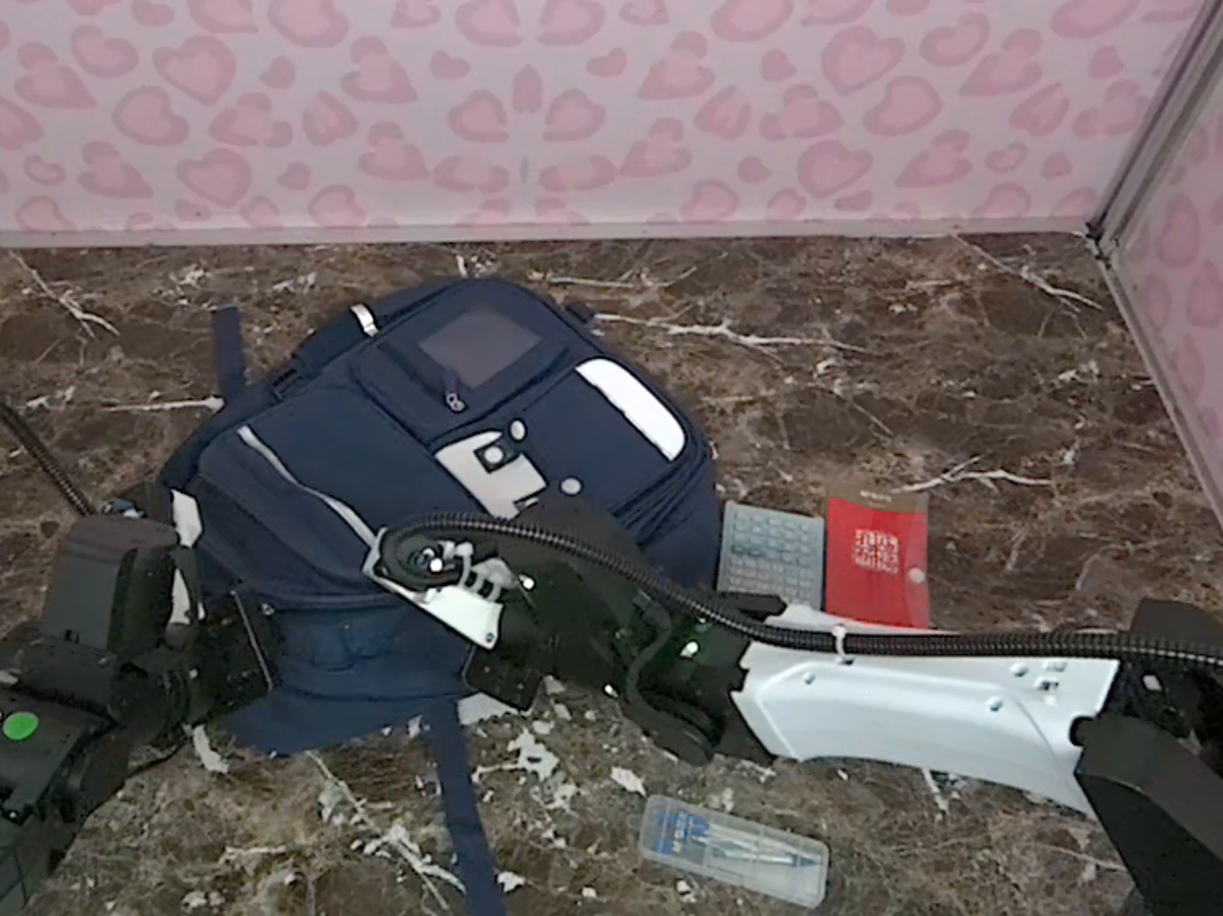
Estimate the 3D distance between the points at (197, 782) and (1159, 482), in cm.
82.4
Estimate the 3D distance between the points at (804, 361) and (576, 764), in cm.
44.4
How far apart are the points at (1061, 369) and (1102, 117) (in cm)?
25.3
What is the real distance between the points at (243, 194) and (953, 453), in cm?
71.2
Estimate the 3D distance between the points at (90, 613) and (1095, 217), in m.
1.083
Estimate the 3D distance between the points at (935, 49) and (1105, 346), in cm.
31.9
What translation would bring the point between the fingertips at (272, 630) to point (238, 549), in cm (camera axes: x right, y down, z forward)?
-3.4, -4.4, 5.8
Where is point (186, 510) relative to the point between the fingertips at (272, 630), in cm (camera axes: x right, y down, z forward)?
-4.8, -8.6, -4.3
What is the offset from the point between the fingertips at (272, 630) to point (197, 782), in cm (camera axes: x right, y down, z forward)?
-6.5, 12.6, 6.5
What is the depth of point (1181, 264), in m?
1.174
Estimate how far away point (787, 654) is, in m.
0.590
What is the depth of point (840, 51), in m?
1.114
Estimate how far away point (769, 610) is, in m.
0.637
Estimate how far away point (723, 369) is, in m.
1.122
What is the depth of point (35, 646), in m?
0.614
